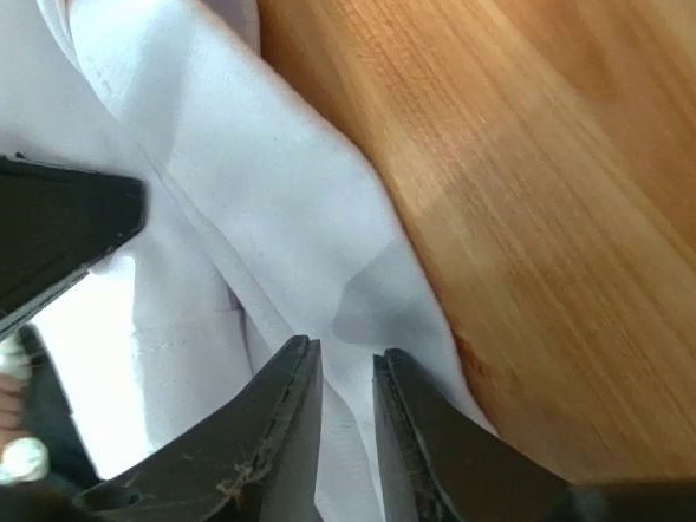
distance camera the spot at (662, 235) 8.2 centimeters, roughly.
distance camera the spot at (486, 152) 9.9 centimeters, roughly.
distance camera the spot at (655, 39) 7.2 centimeters, roughly.
